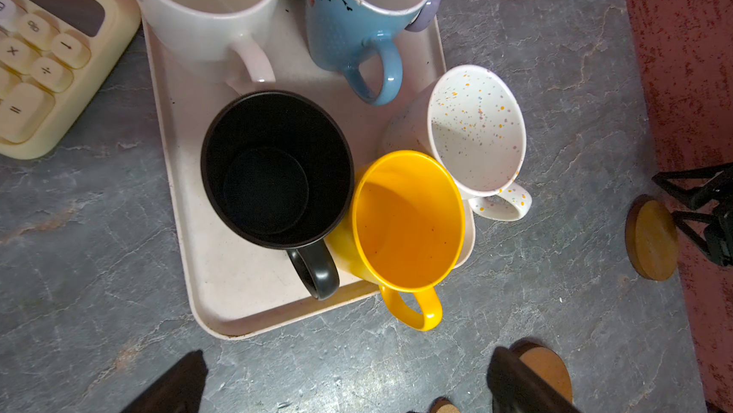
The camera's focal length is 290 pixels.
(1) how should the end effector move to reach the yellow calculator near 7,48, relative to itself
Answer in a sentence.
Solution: It needs 207 mm to the left, 87 mm up and 139 mm forward.
